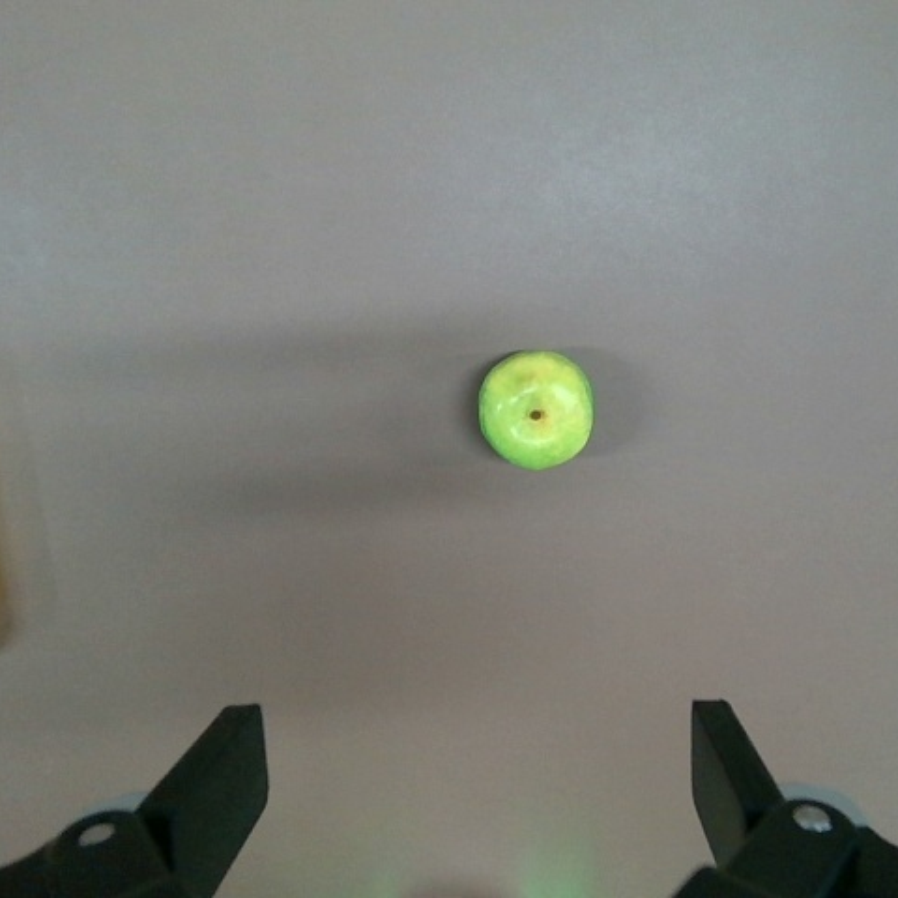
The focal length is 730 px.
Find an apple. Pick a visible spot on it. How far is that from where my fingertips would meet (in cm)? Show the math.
Where the fingertips would meet: at (478, 715), depth: about 16.4 cm
Apple: at (535, 393), depth: about 47.5 cm
Forward = object depth - fingertip depth = 47.5 - 16.4 = 31.1 cm
Right of the fingertips: about 1.7 cm
Down from the fingertips: about -9.8 cm
Straight-line distance = sqrt(forward^2 + right^2 + down^2) = sqrt(31.1^2 + 1.7^2 + (-9.8)^2) = 32.7 cm
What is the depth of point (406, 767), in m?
0.63
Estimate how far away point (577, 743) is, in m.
0.62
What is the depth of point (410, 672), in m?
0.60
